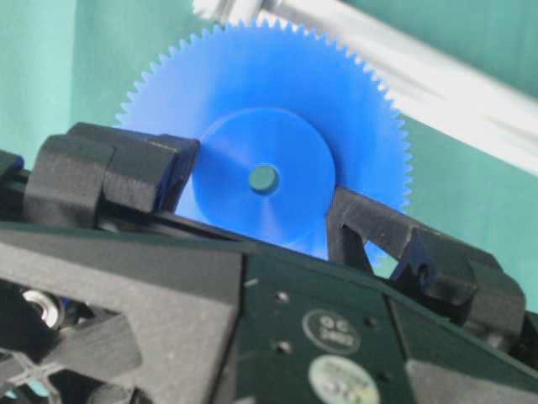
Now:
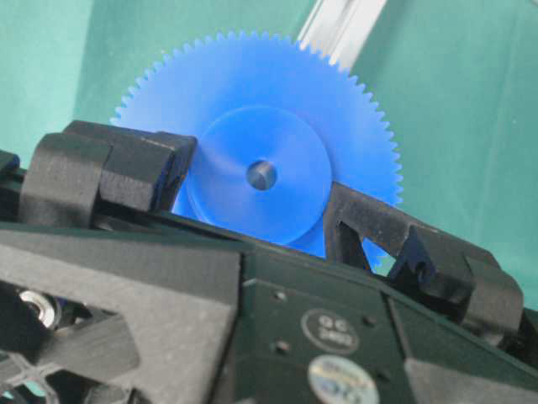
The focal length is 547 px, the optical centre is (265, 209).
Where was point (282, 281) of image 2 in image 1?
moved
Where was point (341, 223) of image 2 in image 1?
moved
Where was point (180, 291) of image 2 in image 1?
moved
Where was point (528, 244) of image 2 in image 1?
out of view
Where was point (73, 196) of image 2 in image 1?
moved
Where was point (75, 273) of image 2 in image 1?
moved
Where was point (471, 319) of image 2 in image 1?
moved
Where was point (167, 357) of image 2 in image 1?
moved
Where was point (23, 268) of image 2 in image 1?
moved
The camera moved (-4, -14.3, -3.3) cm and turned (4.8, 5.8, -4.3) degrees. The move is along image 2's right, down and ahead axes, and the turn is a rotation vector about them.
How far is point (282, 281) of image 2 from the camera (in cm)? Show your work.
In image 1: it moved, so can't triangulate
Estimated depth ~ 10.0 cm
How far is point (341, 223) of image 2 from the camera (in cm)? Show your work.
In image 1: it moved, so can't triangulate
Estimated depth ~ 17.3 cm
